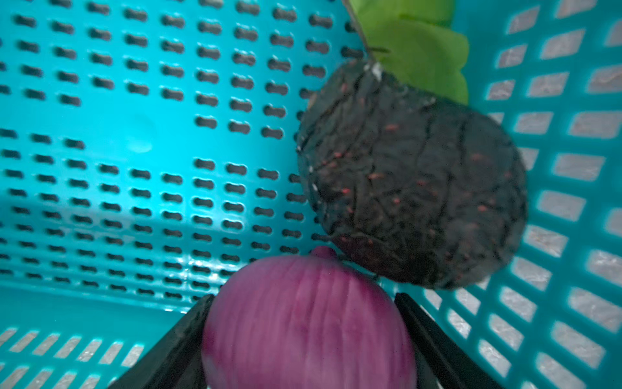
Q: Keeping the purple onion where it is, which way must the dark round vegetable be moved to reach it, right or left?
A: Left
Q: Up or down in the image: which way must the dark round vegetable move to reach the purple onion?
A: Down
